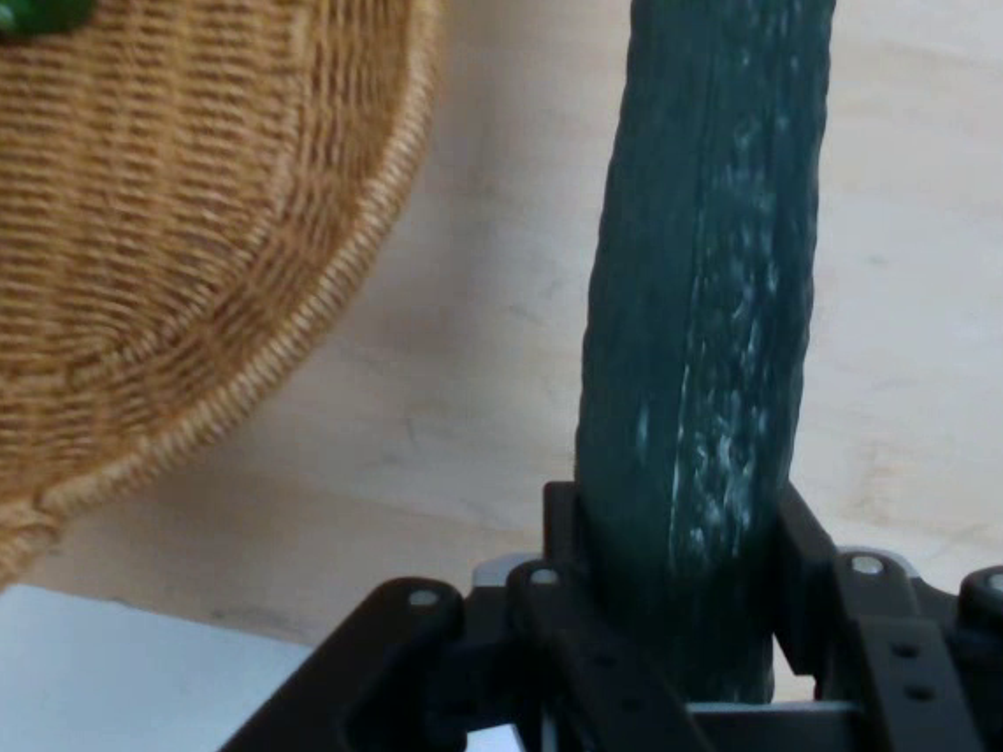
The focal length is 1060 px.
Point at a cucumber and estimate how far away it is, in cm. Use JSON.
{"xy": [699, 287], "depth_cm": 16.4}
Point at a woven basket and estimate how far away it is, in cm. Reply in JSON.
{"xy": [173, 181], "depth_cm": 31.7}
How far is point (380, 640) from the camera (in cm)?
13.5
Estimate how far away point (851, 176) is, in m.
0.320
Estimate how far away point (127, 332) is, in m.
0.312
